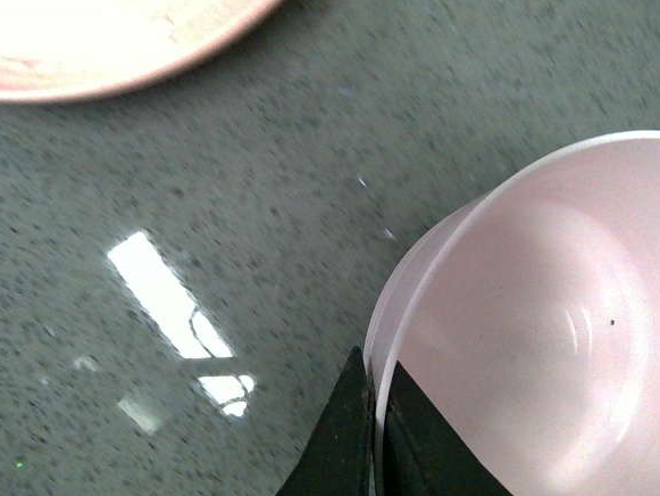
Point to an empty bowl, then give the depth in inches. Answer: <536, 333>, 5.8 inches
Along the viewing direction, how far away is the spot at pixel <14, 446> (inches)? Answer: 6.1
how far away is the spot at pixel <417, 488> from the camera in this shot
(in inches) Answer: 2.5
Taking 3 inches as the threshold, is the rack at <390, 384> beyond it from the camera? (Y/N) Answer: rack not found
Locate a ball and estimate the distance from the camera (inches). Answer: ball not visible
